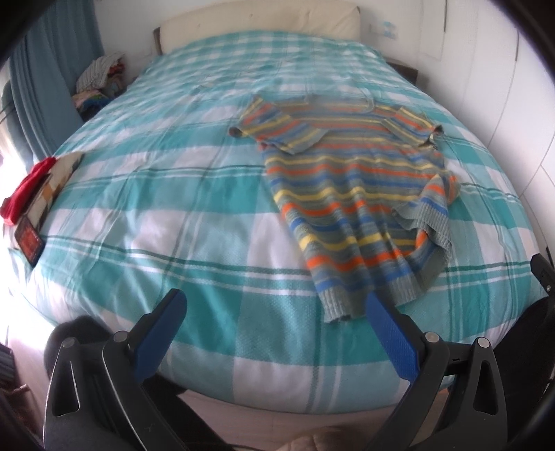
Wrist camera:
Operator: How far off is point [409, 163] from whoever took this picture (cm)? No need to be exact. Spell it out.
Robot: Thirty-one centimetres
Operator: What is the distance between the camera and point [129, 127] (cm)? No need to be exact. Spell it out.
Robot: Fifty centimetres
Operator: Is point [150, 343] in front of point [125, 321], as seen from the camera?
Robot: Yes
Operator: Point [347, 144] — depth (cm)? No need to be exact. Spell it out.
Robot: Thirty-four centimetres
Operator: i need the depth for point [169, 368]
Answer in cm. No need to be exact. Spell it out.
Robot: Sixteen centimetres
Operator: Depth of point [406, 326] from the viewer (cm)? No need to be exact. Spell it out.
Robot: Seven centimetres
